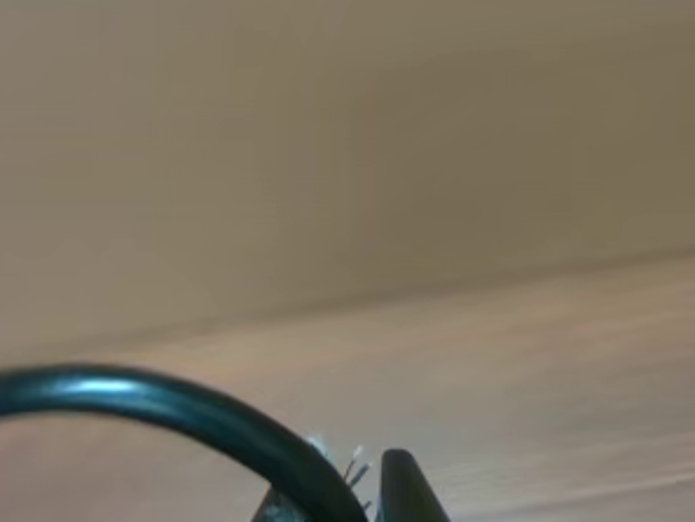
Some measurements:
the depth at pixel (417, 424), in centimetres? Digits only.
54.1
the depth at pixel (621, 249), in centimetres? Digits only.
57.7
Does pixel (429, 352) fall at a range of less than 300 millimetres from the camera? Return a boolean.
false
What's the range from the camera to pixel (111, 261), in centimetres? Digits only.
53.1
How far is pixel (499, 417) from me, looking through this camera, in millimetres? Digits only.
536
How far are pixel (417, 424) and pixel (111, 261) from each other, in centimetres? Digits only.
24.2
